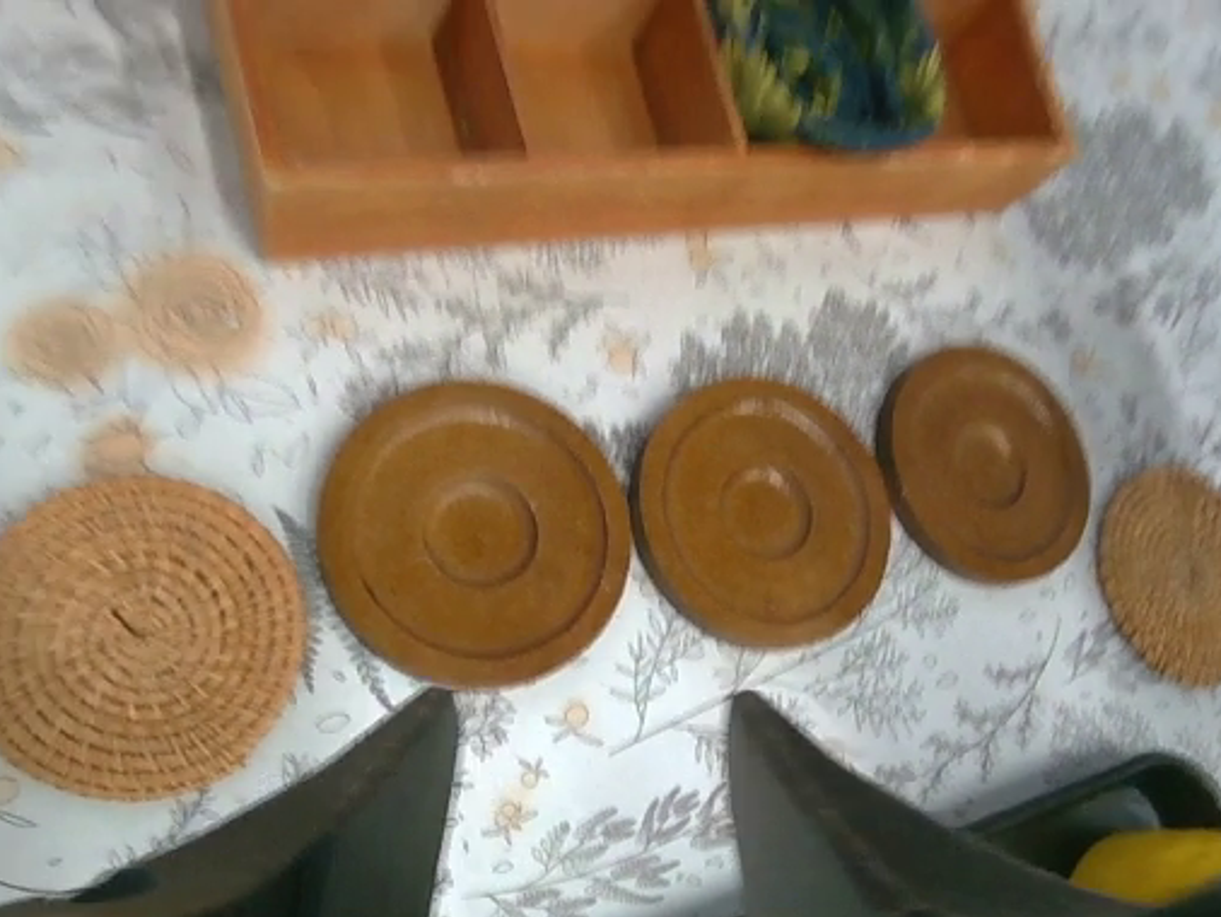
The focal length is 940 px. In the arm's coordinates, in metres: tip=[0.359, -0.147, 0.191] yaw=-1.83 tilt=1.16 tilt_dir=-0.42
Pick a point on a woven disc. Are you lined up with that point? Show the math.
Woven disc: at (131, 621)
Spot straight below the gripper: (406, 772)
Error right in the image: about -0.086 m
Error up in the image: about 0.042 m
Image right, in the arm's axes = (cos(yaw), sin(yaw)) = (cos(-1.83), sin(-1.83)) = (-0.256, -0.967)
Image up, in the arm's axes = (-sin(yaw), cos(yaw)) = (0.967, -0.256)
Move = error right * image right + error up * image up = -0.086 * (-0.256, -0.967) + 0.042 * (0.967, -0.256) = (0.063, 0.072) m
Goal = tip + move = (0.359, -0.147) + (0.063, 0.072) = (0.422, -0.075) m
Distance to move = sqrt(0.063^2 + 0.072^2) = 0.096 m
Lined up (within 0.02 m)? 0.096 >= 0.02, so no
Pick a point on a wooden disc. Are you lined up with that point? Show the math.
Wooden disc: at (763, 505)
Spot straight below the gripper: (406, 772)
Error right in the image: about 0.131 m
Error up in the image: about 0.106 m
Image right, in the arm's axes = (cos(yaw), sin(yaw)) = (cos(-1.83), sin(-1.83)) = (-0.256, -0.967)
Image up, in the arm's axes = (-sin(yaw), cos(yaw)) = (0.967, -0.256)
Move = error right * image right + error up * image up = 0.131 * (-0.256, -0.967) + 0.106 * (0.967, -0.256) = (0.069, -0.154) m
Goal = tip + move = (0.359, -0.147) + (0.069, -0.154) = (0.428, -0.301) m
Distance to move = sqrt(0.069^2 + (-0.154)^2) = 0.169 m
Lined up (within 0.02 m)? 0.169 >= 0.02, so no
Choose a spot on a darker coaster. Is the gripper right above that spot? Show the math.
Darker coaster: at (983, 459)
Spot straight below the gripper: (406, 772)
Error right in the image: about 0.242 m
Error up in the image: about 0.142 m
Image right, in the arm's axes = (cos(yaw), sin(yaw)) = (cos(-1.83), sin(-1.83)) = (-0.256, -0.967)
Image up, in the arm's axes = (-sin(yaw), cos(yaw)) = (0.967, -0.256)
Move = error right * image right + error up * image up = 0.242 * (-0.256, -0.967) + 0.142 * (0.967, -0.256) = (0.075, -0.270) m
Goal = tip + move = (0.359, -0.147) + (0.075, -0.270) = (0.434, -0.417) m
Distance to move = sqrt(0.075^2 + (-0.270)^2) = 0.280 m
Lined up (within 0.02 m)? 0.280 >= 0.02, so no
